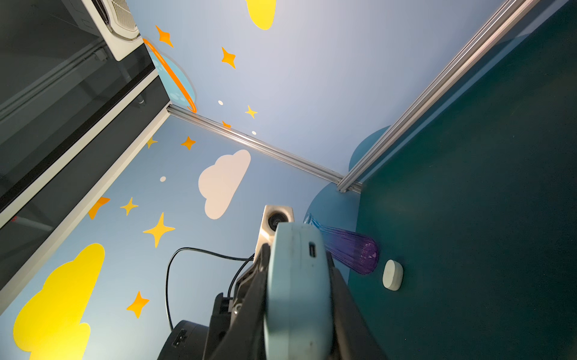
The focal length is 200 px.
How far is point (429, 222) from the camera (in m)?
0.436
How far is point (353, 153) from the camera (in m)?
0.777
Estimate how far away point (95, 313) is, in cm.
60.7
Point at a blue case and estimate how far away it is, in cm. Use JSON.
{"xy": [299, 313], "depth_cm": 7.1}
